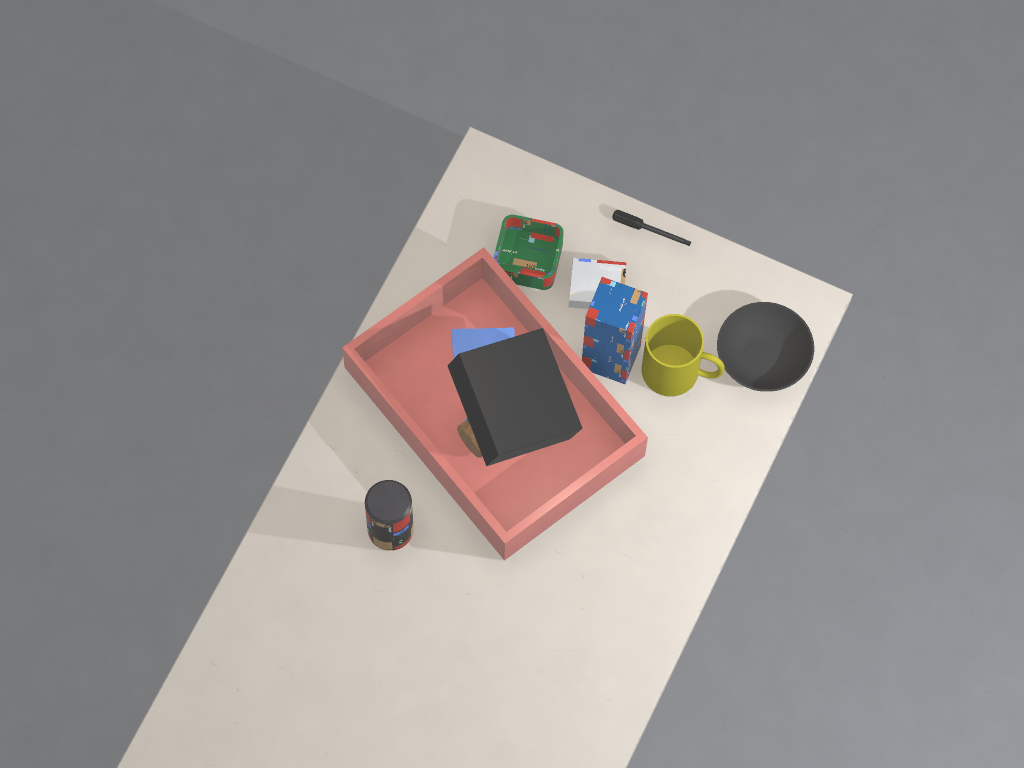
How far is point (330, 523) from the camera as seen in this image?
4064 mm

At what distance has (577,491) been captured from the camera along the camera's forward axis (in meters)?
4.016

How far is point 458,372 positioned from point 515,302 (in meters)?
0.180

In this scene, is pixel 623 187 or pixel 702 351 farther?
pixel 623 187

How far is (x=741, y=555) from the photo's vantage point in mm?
4779

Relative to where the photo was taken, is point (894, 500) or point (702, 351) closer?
point (702, 351)

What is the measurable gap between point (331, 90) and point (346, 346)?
112.8 cm

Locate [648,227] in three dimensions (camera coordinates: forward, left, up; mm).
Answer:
(4234, -204, 234)

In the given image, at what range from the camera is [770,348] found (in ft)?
13.685

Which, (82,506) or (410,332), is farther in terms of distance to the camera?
(82,506)

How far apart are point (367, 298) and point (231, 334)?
245mm

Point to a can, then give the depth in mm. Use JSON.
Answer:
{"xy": [389, 515], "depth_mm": 3940}

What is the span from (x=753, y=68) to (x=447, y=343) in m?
1.215

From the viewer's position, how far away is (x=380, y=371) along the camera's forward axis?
415.1cm

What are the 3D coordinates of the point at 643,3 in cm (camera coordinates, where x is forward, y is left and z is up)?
(518.2, -24.1, 69.7)

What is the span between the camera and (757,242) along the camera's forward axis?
196.90 inches

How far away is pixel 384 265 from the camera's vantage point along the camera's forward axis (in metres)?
4.976

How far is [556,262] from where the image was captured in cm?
417.9
